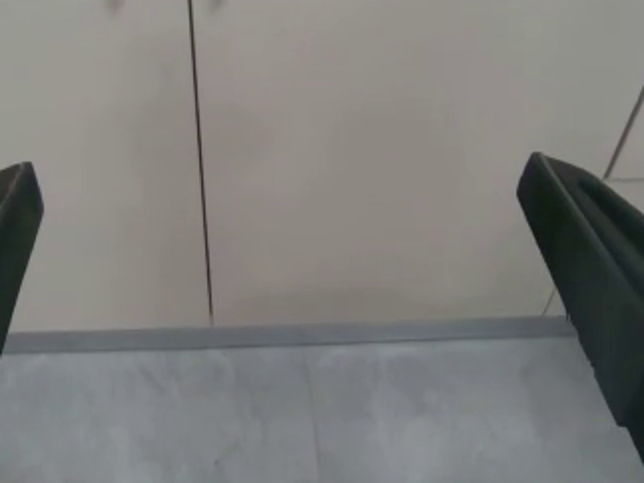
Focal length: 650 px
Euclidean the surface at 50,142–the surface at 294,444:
455 mm
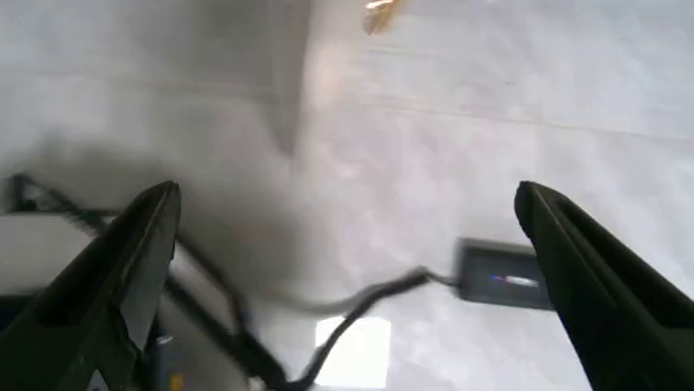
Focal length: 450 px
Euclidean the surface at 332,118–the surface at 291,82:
97 mm
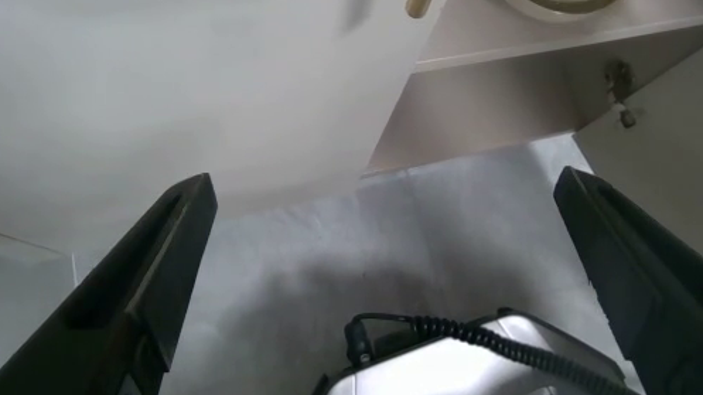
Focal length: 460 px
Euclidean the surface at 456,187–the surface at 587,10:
438 mm
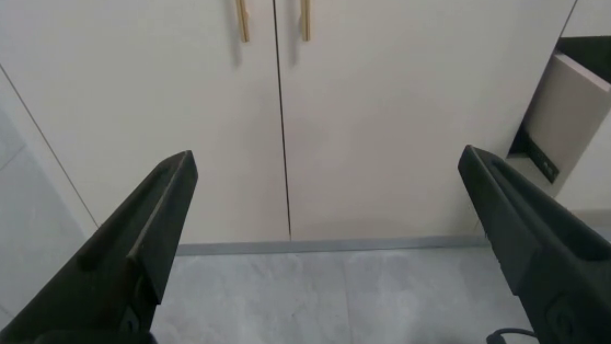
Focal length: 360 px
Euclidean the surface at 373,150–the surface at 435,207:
206 mm
